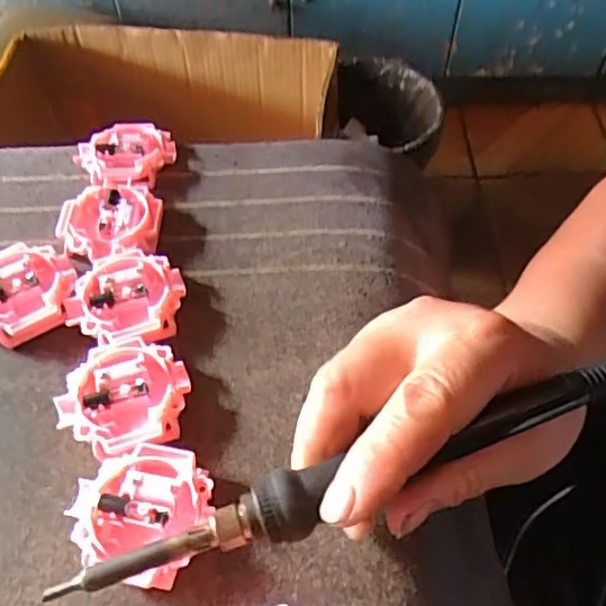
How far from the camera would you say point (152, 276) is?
31.8 cm

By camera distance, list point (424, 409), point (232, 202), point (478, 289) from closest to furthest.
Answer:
point (424, 409)
point (232, 202)
point (478, 289)

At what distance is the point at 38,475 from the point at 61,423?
23mm

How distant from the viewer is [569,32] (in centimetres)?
136.1

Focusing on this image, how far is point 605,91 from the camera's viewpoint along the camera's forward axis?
1448mm

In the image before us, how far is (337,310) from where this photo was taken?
1.033 feet

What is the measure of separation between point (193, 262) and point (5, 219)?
0.375 ft

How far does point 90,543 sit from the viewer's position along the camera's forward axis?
0.241 m

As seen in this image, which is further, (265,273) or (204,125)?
(204,125)

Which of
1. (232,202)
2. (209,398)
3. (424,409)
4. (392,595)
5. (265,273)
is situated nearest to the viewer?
(424,409)

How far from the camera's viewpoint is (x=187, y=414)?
0.282 m

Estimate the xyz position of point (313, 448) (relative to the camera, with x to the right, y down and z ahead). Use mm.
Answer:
(3, 49, 218)

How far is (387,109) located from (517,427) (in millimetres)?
1035

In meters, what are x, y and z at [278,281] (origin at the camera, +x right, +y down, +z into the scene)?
(-0.012, -0.011, 0.326)

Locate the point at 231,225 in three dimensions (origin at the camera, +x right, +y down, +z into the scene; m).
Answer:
(-0.039, -0.042, 0.353)

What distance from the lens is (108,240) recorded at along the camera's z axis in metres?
0.341

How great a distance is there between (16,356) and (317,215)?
16.8 centimetres

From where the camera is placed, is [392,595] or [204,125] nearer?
[392,595]

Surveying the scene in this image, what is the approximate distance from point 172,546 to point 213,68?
0.689 metres

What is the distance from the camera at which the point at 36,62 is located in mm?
795

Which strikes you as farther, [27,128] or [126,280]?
[27,128]

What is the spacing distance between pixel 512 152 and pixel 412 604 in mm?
1298

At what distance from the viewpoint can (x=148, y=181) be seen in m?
0.367
